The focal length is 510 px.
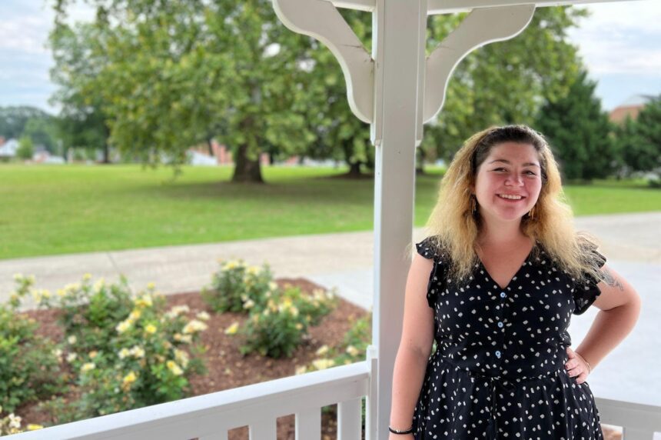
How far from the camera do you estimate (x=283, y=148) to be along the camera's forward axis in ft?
36.9

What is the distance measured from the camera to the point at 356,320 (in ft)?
14.0

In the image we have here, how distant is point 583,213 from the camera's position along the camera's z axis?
11547 millimetres

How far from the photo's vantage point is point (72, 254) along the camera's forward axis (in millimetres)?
8031

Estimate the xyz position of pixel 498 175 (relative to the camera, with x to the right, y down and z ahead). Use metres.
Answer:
(0.37, -0.10, 1.15)

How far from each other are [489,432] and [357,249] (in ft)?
22.1

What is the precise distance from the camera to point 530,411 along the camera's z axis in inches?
43.8

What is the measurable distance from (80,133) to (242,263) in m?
24.9

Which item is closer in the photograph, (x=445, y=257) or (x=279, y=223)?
(x=445, y=257)

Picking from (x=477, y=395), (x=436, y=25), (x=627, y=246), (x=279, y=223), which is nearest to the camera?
(x=477, y=395)

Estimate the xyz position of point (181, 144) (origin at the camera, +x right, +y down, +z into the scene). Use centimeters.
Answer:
(-320, -163, 1107)

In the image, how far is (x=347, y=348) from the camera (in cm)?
338

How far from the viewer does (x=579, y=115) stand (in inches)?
737

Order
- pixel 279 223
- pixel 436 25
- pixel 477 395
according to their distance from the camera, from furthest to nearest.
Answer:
pixel 279 223, pixel 436 25, pixel 477 395

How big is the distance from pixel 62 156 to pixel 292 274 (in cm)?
2586

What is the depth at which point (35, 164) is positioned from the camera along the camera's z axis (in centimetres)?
2656

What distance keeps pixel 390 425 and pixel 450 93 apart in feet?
31.0

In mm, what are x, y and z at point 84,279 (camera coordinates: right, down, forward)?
(-1732, 420, 3627)

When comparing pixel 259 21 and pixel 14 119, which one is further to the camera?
pixel 14 119

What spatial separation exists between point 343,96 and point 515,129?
10.7 metres

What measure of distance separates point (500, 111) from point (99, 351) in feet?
35.6

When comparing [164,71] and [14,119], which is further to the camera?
[14,119]

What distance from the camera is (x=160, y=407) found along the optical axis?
1.17 meters
